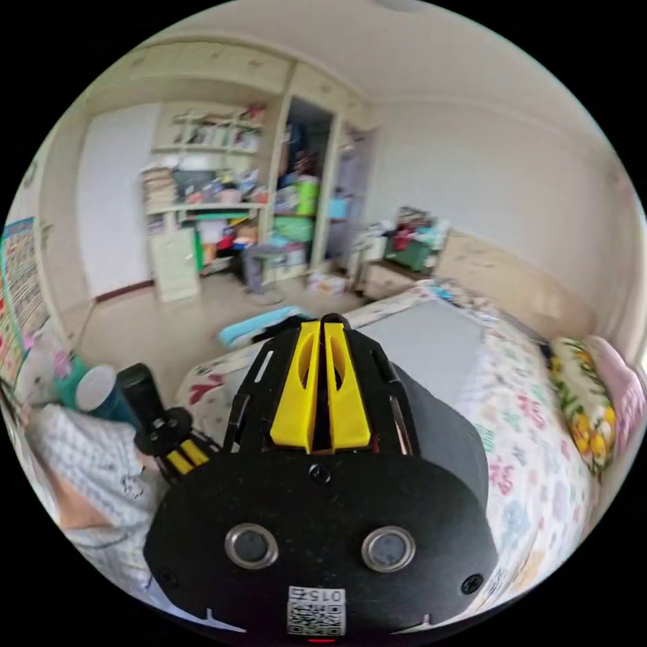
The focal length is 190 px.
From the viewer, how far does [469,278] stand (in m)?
1.688

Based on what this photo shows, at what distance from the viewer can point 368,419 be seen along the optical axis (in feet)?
0.211

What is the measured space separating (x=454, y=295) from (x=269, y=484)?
1844 millimetres

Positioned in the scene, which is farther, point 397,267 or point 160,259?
point 397,267

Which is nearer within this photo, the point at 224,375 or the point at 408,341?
the point at 224,375

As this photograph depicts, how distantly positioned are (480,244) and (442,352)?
1.696 meters

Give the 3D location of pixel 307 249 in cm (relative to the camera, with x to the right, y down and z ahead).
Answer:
(-22.2, -108.5, 250.7)

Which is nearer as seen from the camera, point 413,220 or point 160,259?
point 160,259

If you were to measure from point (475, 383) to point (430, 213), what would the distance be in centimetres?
204.0

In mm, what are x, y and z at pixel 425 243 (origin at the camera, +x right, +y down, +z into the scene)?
(1046, -865, 1683)

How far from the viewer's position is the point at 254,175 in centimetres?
170.1

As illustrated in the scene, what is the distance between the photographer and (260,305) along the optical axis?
70.81 inches

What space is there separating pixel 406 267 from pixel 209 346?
2047 mm

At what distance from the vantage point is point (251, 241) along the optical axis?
1.876 m

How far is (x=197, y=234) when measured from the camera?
1616 mm

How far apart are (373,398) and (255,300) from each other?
6.418 ft

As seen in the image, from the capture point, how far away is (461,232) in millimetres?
1587

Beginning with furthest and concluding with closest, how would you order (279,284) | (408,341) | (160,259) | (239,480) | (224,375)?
(279,284) → (160,259) → (408,341) → (224,375) → (239,480)

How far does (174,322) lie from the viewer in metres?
1.362

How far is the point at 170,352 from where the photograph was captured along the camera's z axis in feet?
3.603

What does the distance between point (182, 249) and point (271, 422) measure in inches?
80.39

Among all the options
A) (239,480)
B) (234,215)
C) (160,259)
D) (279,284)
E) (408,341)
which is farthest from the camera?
(279,284)

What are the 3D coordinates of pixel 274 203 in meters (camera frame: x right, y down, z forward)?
(-0.552, -1.395, 1.841)
